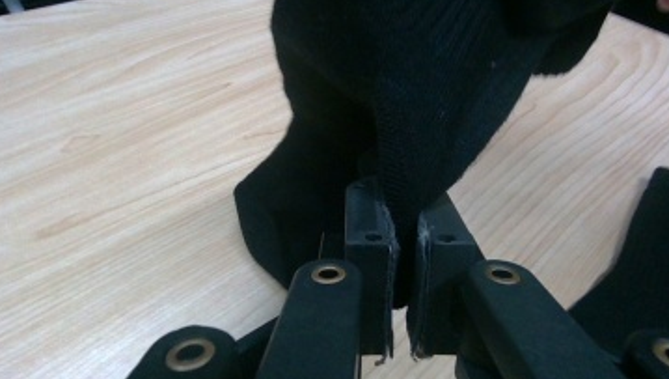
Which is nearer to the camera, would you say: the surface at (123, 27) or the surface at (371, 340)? the surface at (371, 340)
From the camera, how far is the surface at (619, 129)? 11.1 inches
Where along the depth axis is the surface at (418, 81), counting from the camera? 3.7 inches
